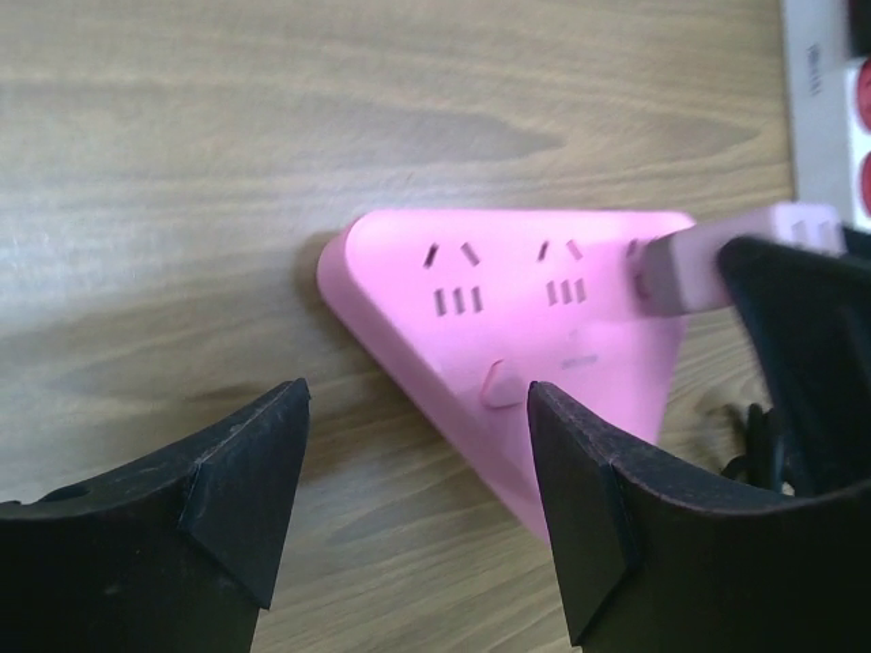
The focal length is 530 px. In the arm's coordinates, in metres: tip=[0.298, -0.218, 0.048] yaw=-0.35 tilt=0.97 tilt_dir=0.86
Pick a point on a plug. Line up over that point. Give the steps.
Plug: at (678, 275)
Where the gripper would land: (388, 385)
Offset right in the image ≈ 0.080 m
Offset up in the image ≈ 0.035 m
Image right, in the arm's axes = (cos(yaw), sin(yaw)) = (cos(-0.35), sin(-0.35)) = (0.939, -0.343)
Image up, in the arm's axes = (-sin(yaw), cos(yaw)) = (0.343, 0.939)
Move = offset right × image right + offset up × image up = 0.080 × (0.939, -0.343) + 0.035 × (0.343, 0.939) = (0.087, 0.005) m
Target = tip + move = (0.298, -0.218) + (0.087, 0.005) = (0.385, -0.213) m
Distance to move = √(0.087² + 0.005²) = 0.087 m
Lined up before moving (within 0.02 m)? 0.087 ≥ 0.02, so no
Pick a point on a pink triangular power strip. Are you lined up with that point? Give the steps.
Pink triangular power strip: at (477, 305)
Where the gripper would land: (388, 385)
Offset right in the image ≈ 0.020 m
Offset up in the image ≈ 0.026 m
Image right, in the arm's axes = (cos(yaw), sin(yaw)) = (cos(-0.35), sin(-0.35)) = (0.939, -0.343)
Image up, in the arm's axes = (-sin(yaw), cos(yaw)) = (0.343, 0.939)
Move = offset right × image right + offset up × image up = 0.020 × (0.939, -0.343) + 0.026 × (0.343, 0.939) = (0.028, 0.018) m
Target = tip + move = (0.298, -0.218) + (0.028, 0.018) = (0.326, -0.200) m
Distance to move = √(0.028² + 0.018²) = 0.033 m
Lined up (within 0.02 m)? 0.033 ≥ 0.02, so no
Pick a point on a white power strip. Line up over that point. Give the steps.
White power strip: at (830, 80)
Where the gripper would land: (388, 385)
Offset right in the image ≈ 0.238 m
Offset up in the image ≈ 0.142 m
Image right, in the arm's axes = (cos(yaw), sin(yaw)) = (cos(-0.35), sin(-0.35)) = (0.939, -0.343)
Image up, in the arm's axes = (-sin(yaw), cos(yaw)) = (0.343, 0.939)
Move = offset right × image right + offset up × image up = 0.238 × (0.939, -0.343) + 0.142 × (0.343, 0.939) = (0.272, 0.052) m
Target = tip + move = (0.298, -0.218) + (0.272, 0.052) = (0.570, -0.166) m
Distance to move = √(0.272² + 0.052²) = 0.277 m
Lined up before moving (within 0.02 m)? 0.277 ≥ 0.02, so no
